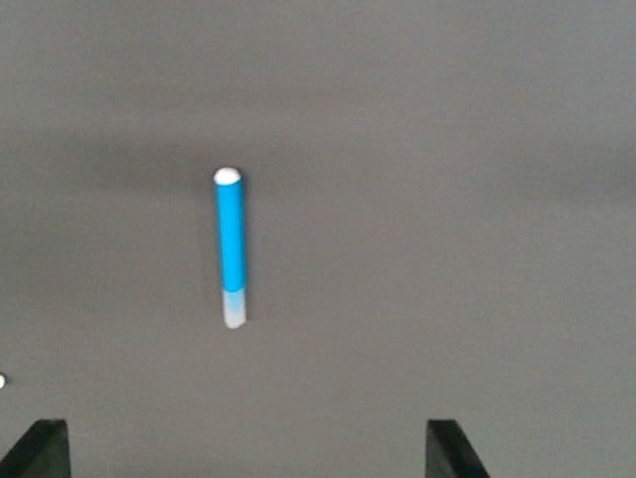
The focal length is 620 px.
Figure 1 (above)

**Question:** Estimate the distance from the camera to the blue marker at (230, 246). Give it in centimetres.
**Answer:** 42.2 cm.

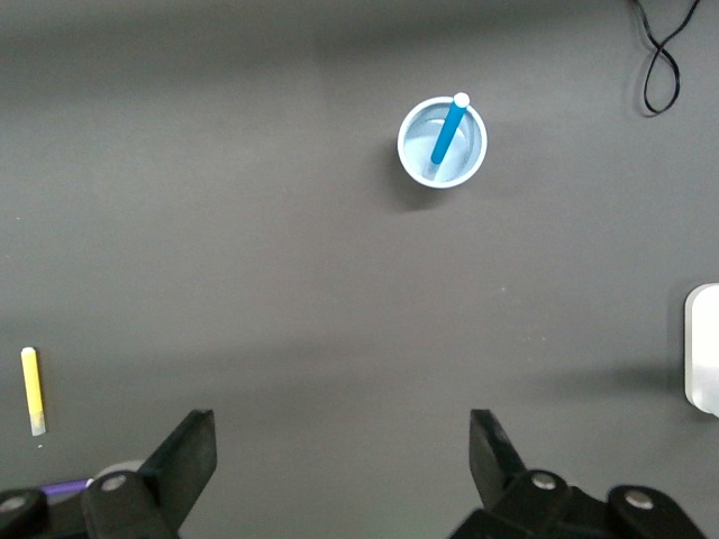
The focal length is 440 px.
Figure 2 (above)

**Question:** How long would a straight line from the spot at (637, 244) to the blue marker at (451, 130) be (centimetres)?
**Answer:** 29.1 cm.

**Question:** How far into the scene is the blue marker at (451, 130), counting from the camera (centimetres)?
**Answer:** 45.0 cm.

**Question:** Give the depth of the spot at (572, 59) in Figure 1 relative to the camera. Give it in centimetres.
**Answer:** 34.0 cm.

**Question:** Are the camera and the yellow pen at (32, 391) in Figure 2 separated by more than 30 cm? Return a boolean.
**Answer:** True

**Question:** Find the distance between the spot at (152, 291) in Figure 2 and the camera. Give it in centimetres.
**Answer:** 59.1 cm.

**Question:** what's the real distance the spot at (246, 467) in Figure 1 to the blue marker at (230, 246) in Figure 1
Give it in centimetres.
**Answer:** 26.1 cm.

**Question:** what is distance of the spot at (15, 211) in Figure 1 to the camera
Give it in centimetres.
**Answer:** 43.3 cm.

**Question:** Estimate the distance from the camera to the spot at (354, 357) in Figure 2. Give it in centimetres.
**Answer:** 58.7 cm.

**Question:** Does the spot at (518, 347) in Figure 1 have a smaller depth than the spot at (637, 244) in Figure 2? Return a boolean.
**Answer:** True

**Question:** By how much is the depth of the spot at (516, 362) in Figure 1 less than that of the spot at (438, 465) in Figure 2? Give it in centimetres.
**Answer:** 13.4 cm.

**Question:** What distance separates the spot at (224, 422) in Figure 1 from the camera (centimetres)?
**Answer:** 54.4 cm.

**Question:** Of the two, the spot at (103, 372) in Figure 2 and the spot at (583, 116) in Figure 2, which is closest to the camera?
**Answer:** The spot at (583, 116) in Figure 2.

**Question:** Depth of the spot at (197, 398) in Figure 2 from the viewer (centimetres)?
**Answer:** 61.1 cm.

